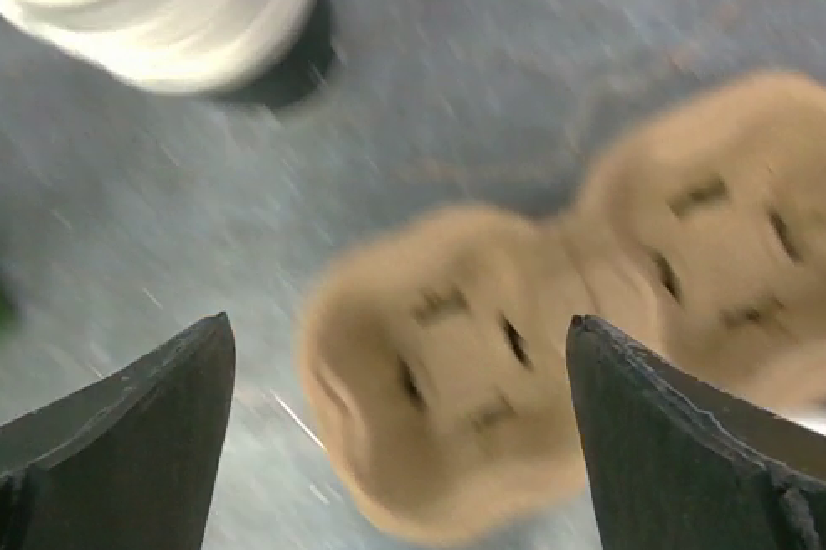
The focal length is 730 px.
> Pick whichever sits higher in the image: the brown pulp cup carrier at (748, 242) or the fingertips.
the brown pulp cup carrier at (748, 242)
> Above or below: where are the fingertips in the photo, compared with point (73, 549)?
above
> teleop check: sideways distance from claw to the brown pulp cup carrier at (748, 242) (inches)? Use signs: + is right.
+5.2
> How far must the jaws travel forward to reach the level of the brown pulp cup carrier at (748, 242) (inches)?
3.7
